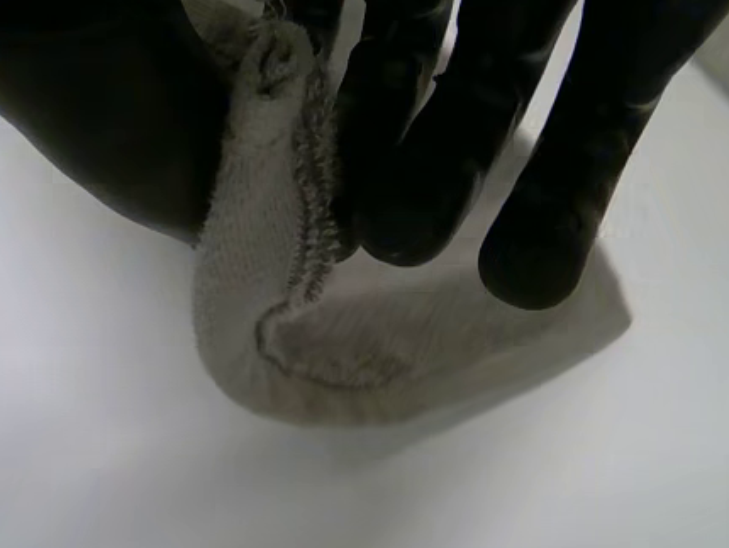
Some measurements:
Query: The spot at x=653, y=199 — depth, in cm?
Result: Somewhere near 48.8 centimetres.
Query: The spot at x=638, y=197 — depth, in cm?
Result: Somewhere near 47.9 centimetres.
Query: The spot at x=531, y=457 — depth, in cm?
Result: Somewhere near 32.6 centimetres.
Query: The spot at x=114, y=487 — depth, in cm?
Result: Somewhere near 25.5 centimetres.
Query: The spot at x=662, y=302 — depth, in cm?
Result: Somewhere near 42.3 centimetres.
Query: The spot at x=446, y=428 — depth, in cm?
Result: Somewhere near 31.6 centimetres.
